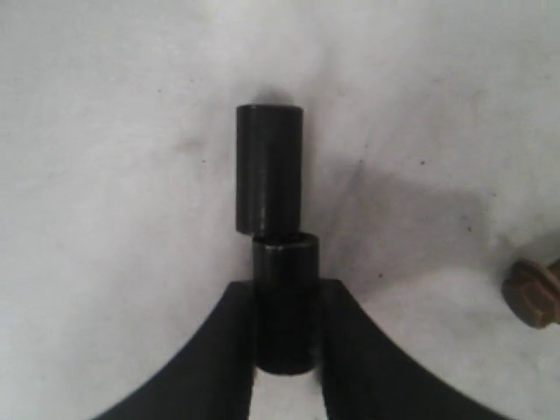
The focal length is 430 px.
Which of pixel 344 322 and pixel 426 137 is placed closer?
pixel 344 322

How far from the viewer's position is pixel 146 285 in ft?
0.43

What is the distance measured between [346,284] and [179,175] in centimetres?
6.0

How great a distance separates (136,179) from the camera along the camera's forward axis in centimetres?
12.6

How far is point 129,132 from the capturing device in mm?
124

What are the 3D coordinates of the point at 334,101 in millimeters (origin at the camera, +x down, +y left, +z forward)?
(-26, -16, 125)

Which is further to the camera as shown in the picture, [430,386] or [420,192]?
[420,192]

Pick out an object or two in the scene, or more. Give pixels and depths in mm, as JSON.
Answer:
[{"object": "held sleeve", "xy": [284, 297], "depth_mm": 108}, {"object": "white worktop", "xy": [104, 131], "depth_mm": 124}]

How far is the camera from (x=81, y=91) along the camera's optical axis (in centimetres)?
12.2

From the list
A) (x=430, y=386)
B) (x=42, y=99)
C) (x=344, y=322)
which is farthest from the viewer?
(x=42, y=99)

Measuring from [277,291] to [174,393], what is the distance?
0.04 meters

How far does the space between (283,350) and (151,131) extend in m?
0.07

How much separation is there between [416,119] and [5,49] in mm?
117

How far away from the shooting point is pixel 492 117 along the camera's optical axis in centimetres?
12.8

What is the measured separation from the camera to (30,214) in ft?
0.41

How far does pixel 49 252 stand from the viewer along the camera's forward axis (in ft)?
0.42

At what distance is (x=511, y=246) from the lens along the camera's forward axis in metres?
0.13

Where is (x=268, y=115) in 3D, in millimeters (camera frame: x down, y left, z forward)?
(-20, 3, 112)
